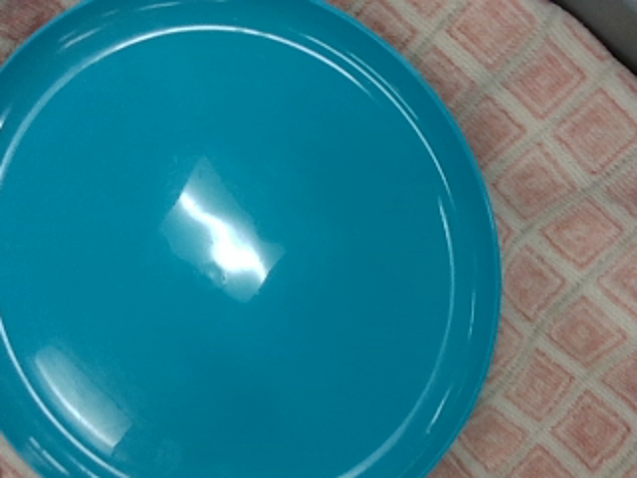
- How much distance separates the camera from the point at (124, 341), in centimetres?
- About 19.9 centimetres.
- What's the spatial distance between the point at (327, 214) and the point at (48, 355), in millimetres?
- About 105 millimetres.
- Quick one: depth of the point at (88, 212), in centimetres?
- About 19.6 centimetres.
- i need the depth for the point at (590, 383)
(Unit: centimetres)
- About 18.5 centimetres.
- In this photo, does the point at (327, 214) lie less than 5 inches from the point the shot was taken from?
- No.
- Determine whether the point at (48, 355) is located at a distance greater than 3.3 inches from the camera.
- Yes.
